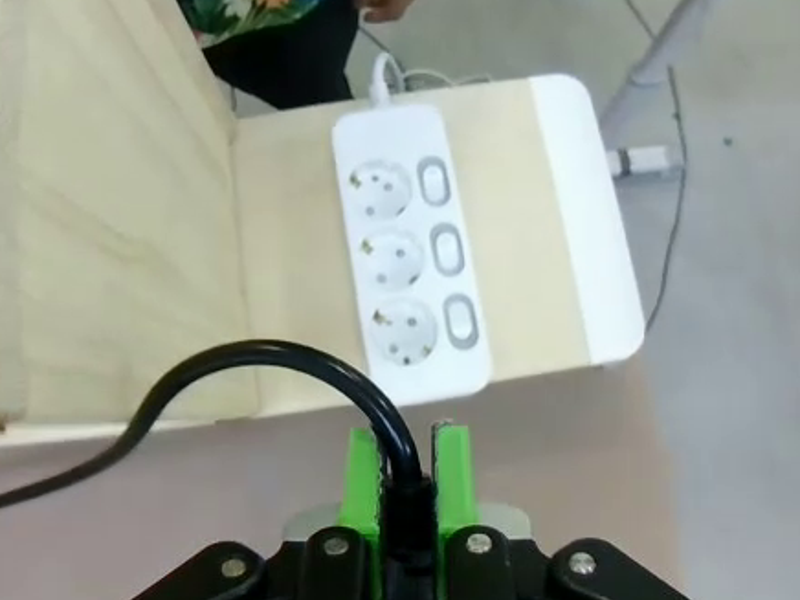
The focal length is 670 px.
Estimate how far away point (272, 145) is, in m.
0.43
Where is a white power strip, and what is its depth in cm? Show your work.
Pixel: (421, 314)
Opposite edges: (384, 108), (435, 400)
Apparent size = √((435 − 384)² + (400 − 108)²) = 296 px
Real size ≈ 17.7 cm
Distance = focal length × real size / apparent size = 670 × 17.7 / 296 = 40.1 cm
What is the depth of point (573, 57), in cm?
147.7
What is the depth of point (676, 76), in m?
1.48
